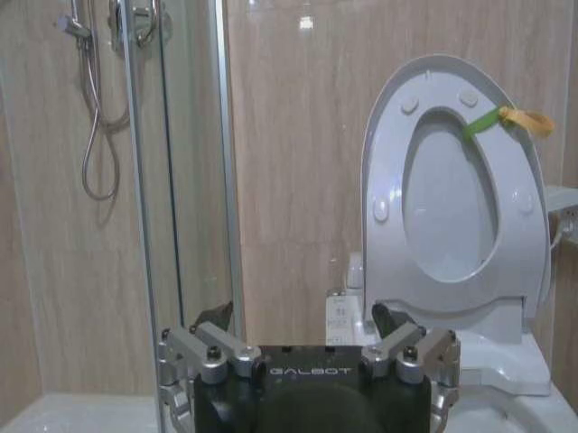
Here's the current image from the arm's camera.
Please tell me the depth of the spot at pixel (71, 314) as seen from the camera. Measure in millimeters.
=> 1126 mm.
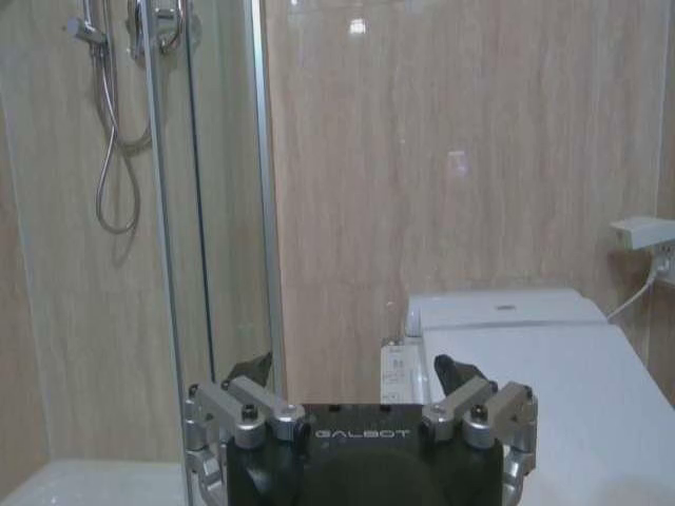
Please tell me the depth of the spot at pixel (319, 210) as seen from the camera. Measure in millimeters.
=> 1027 mm.
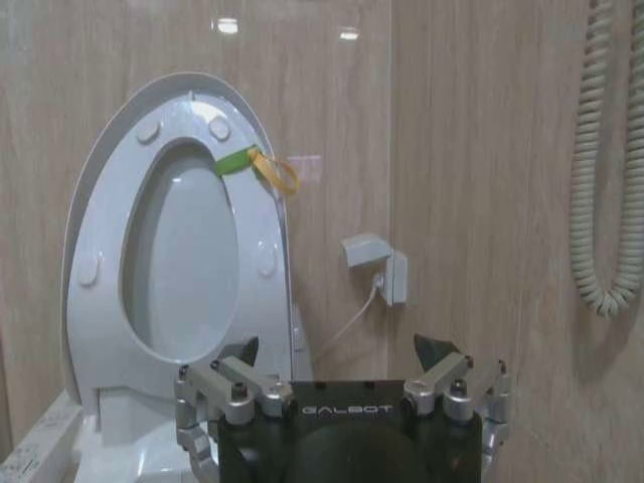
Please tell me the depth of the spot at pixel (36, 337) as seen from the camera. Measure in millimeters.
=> 860 mm.
